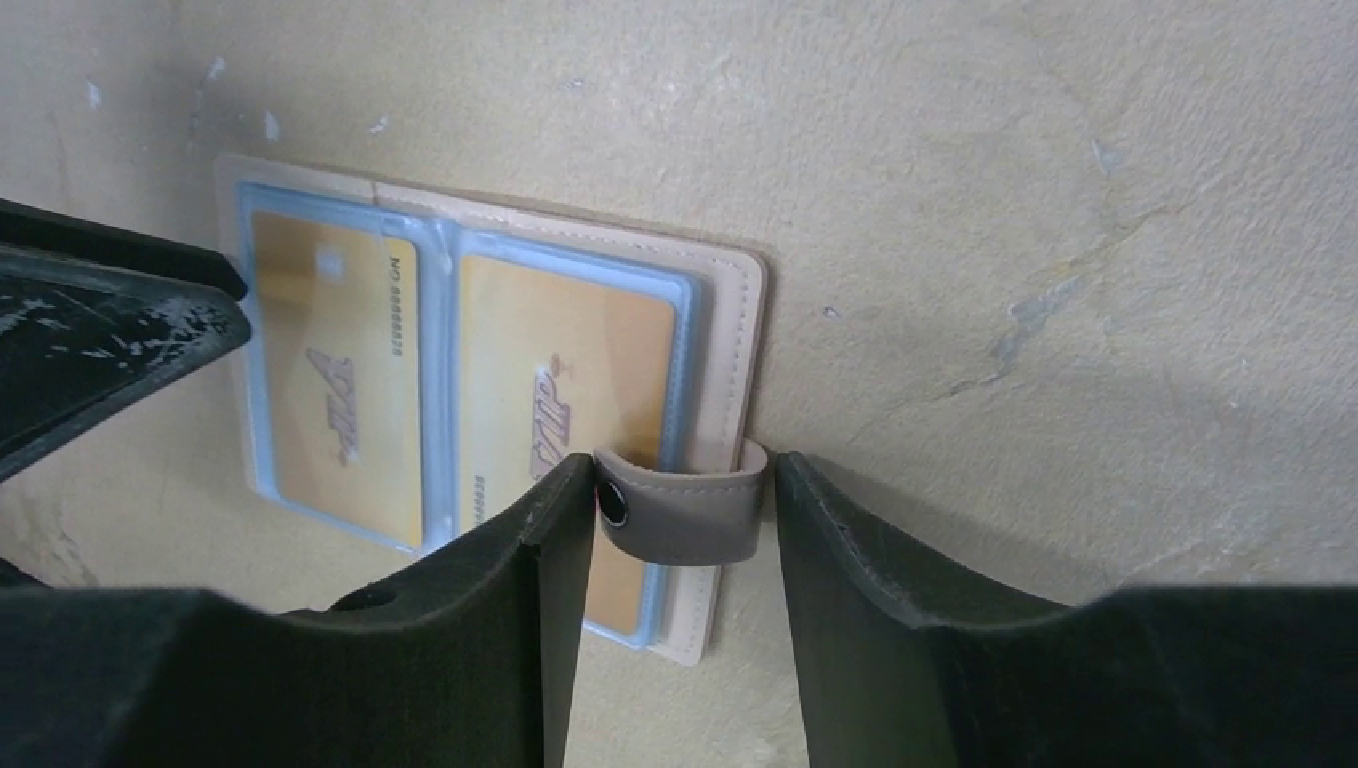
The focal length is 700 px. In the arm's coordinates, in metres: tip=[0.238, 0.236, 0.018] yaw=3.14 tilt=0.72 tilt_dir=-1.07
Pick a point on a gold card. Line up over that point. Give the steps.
Gold card: pixel (332, 271)
Spot straight below the gripper: (684, 466)
Offset right in the picture: about -0.102 m
Offset up in the picture: about 0.038 m
Picture right, in the arm's axes = (cos(yaw), sin(yaw)) = (cos(3.14), sin(3.14)) = (-1.000, 0.002)
Picture up, in the arm's axes = (-sin(yaw), cos(yaw)) = (-0.002, -1.000)
Move = offset right * picture right + offset up * picture up = -0.102 * (-1.000, 0.002) + 0.038 * (-0.002, -1.000) = (0.102, -0.038) m
New position = tip + move = (0.238, 0.236) + (0.102, -0.038) = (0.340, 0.198) m
Distance to move = sqrt(0.102^2 + (-0.038)^2) = 0.109 m
Lined up to begin with (within 0.02 m)? 0.109 >= 0.02, so no
